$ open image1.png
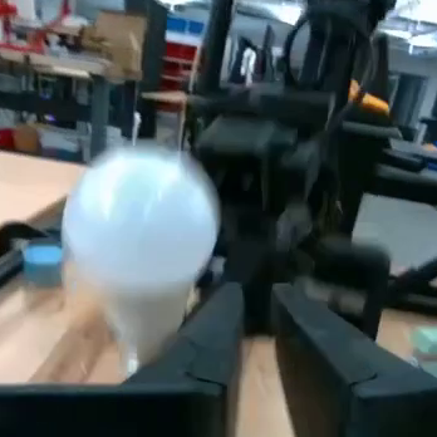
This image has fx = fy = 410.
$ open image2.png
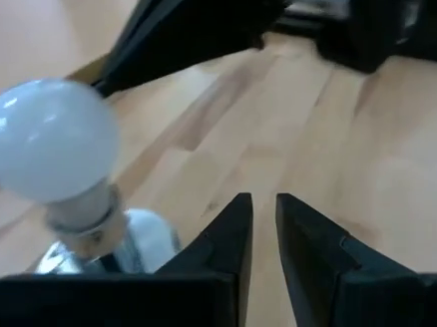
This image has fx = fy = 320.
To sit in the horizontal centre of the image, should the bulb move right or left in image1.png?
right
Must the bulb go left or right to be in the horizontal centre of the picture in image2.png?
right
